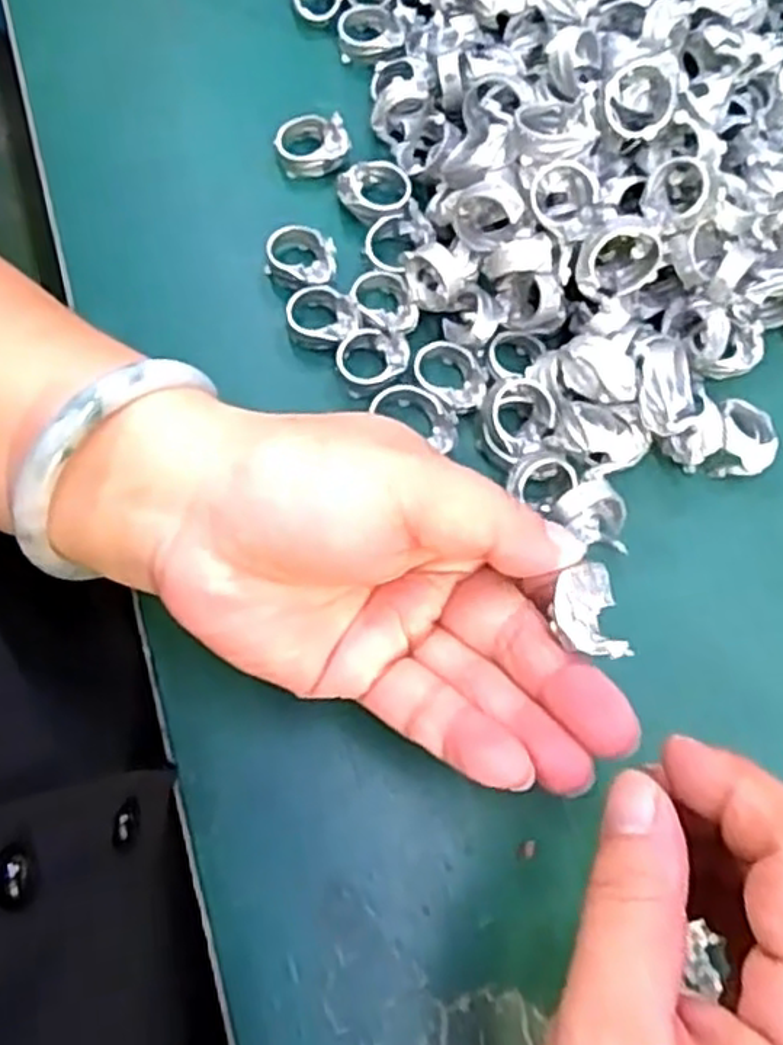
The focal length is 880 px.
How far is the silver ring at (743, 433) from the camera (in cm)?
31.7
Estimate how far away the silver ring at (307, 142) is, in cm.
36.2
